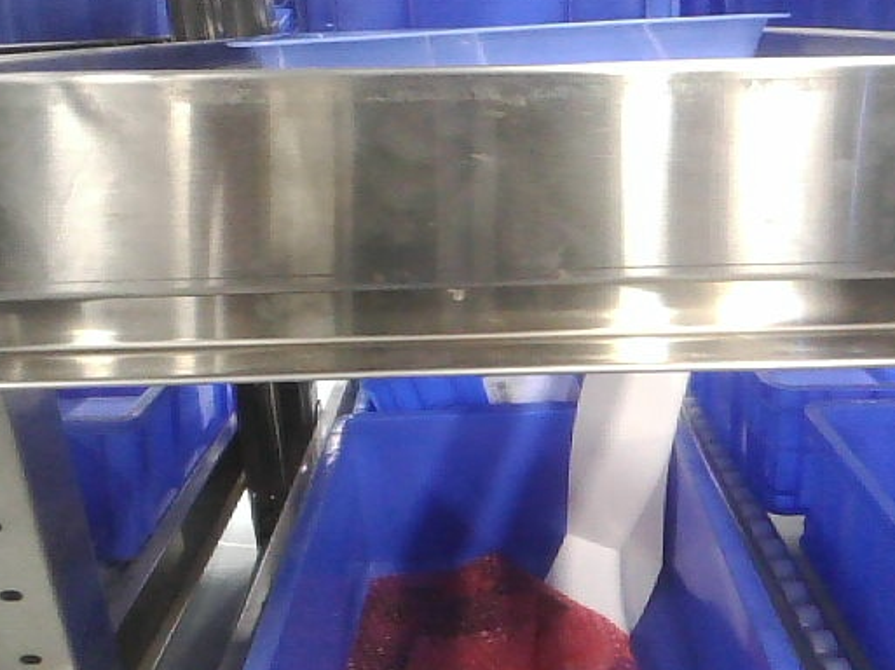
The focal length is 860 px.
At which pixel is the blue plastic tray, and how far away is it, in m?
(707, 34), 0.500 m
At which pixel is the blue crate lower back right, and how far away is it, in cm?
(766, 410), 99.3 cm
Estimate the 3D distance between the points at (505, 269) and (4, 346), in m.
0.183
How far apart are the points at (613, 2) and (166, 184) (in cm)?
55.7
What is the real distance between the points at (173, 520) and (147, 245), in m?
0.806
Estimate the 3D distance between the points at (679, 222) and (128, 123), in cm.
17.1
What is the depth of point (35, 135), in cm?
25.8
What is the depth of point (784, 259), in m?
0.272
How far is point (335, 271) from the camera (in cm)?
27.0
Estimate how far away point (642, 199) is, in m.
0.266
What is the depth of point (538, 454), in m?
0.892
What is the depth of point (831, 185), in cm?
26.8
